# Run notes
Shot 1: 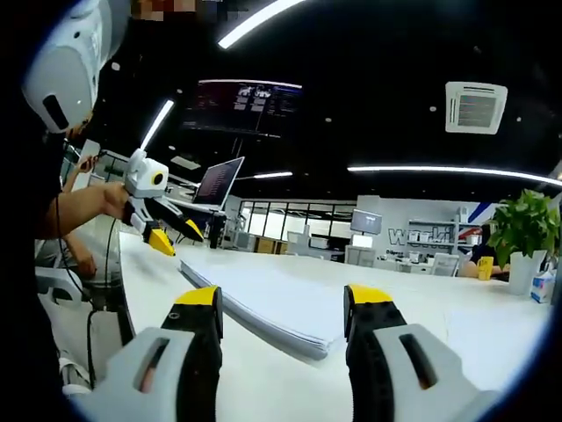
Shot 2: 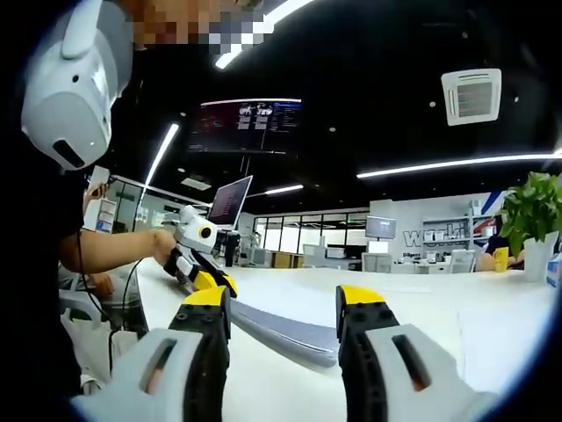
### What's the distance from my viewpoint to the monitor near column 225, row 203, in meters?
Approximately 0.84 m.

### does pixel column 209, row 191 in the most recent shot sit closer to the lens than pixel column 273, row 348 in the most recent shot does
No

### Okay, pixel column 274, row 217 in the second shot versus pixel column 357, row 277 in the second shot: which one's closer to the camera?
Pixel column 357, row 277 in the second shot is nearer the lens.

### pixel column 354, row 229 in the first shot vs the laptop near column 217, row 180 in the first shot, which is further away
Pixel column 354, row 229 in the first shot is deeper.

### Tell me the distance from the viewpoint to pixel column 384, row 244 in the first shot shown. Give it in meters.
4.68 m or so.

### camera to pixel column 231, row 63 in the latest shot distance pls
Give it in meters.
Somewhere near 1.56 m.

